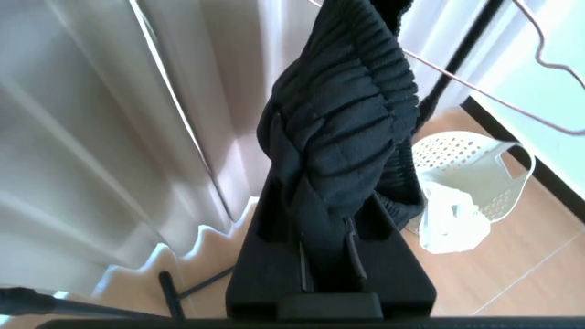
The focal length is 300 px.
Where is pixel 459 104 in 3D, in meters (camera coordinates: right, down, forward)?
(0.943, -0.338, 1.658)

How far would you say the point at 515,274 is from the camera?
1.222 metres

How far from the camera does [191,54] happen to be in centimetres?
56.8

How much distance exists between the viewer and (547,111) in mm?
1305

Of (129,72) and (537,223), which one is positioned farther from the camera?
(537,223)

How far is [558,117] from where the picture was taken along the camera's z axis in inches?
50.17

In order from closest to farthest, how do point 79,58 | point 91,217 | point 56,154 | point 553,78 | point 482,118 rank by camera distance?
point 79,58
point 56,154
point 91,217
point 553,78
point 482,118

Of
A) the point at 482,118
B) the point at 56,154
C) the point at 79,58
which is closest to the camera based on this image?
the point at 79,58

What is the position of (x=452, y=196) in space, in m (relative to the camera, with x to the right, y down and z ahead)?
(0.559, 0.110, 1.022)

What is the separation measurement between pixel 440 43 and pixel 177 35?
872 millimetres

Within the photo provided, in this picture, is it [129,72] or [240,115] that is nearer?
[129,72]

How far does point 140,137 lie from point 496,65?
1.584 metres

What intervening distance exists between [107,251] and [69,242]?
14.7cm

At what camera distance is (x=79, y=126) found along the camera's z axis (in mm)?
551

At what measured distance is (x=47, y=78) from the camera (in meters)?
0.460

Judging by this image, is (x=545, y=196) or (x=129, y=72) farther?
(x=545, y=196)

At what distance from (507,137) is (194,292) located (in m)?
1.658

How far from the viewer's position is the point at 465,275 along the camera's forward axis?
1.217 meters

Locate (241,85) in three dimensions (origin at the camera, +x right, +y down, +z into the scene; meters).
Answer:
(-0.117, -0.191, 0.715)

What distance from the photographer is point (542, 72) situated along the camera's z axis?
4.138ft

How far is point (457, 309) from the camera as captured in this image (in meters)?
1.153

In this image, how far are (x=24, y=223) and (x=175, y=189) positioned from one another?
0.352m

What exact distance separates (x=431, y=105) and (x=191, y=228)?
96.1 cm
